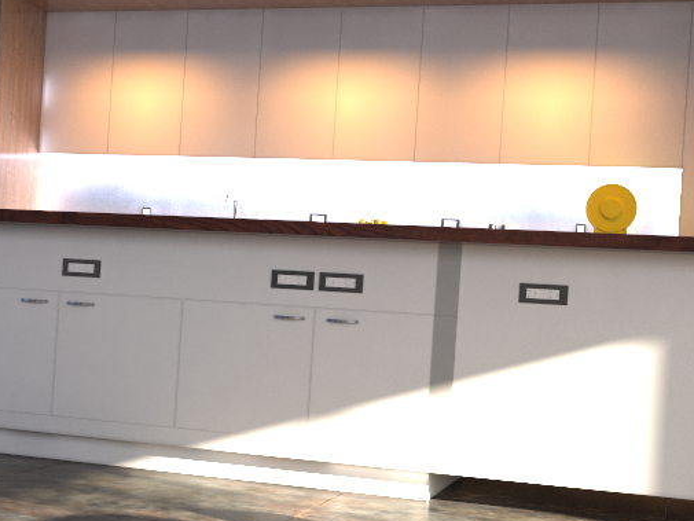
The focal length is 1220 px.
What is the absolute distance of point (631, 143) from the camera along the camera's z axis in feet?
22.2

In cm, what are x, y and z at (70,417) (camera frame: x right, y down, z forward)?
(-106, 60, 461)

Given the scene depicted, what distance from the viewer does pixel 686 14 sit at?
6743 millimetres

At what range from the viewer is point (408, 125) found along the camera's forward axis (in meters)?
7.09

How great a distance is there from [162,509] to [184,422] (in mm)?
792

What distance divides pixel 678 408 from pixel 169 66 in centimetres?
437

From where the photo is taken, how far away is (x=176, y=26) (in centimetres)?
748

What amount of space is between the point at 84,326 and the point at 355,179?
3.05 m

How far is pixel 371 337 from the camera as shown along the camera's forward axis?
4.34 metres

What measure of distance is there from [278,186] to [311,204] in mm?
242

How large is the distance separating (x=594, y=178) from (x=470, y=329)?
3.03 m

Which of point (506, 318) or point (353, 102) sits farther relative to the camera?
point (353, 102)

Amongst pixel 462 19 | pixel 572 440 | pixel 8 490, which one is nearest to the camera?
pixel 8 490

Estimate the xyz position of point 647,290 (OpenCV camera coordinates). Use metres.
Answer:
(1.00, 0.10, 4.12)

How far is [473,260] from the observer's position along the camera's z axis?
427 cm

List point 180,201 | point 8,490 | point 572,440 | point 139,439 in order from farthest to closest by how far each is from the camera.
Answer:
point 180,201, point 139,439, point 572,440, point 8,490

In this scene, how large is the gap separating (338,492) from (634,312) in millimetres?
1203

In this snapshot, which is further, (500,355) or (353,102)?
(353,102)

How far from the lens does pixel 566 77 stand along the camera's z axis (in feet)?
22.6

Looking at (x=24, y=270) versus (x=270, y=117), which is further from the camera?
(x=270, y=117)

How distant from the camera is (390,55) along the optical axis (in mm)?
7137

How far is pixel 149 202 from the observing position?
7717mm

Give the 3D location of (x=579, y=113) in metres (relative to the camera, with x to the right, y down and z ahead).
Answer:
(1.27, -0.81, 6.85)
